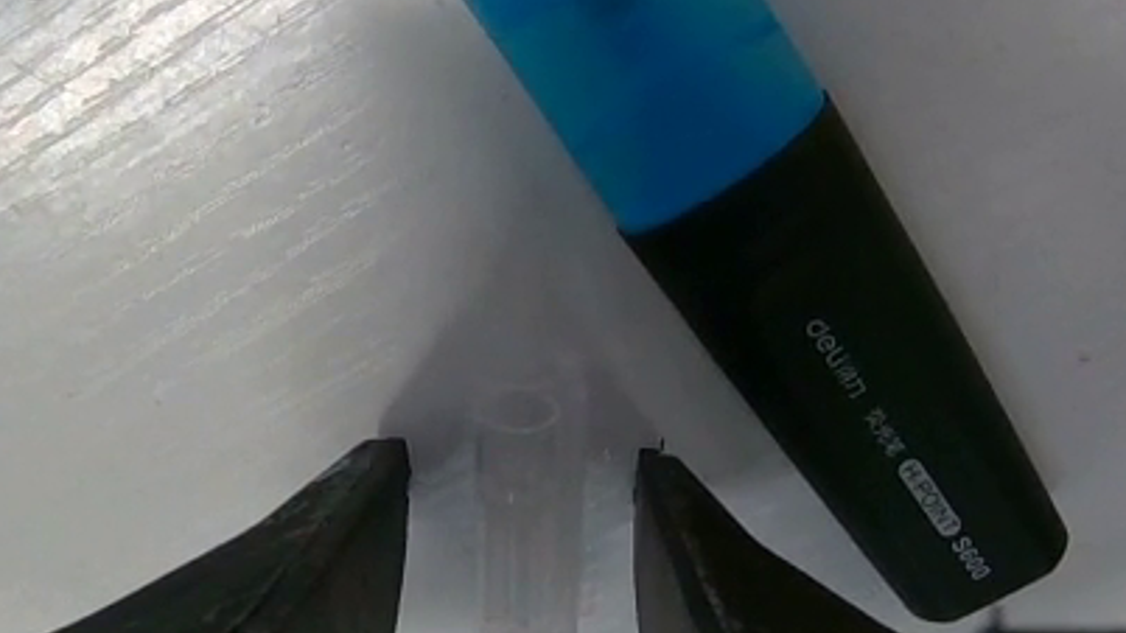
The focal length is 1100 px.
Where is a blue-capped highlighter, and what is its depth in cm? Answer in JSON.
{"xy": [623, 12], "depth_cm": 11.1}
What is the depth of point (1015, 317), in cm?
14.2
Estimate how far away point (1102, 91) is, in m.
0.129
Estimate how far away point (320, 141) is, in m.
0.131
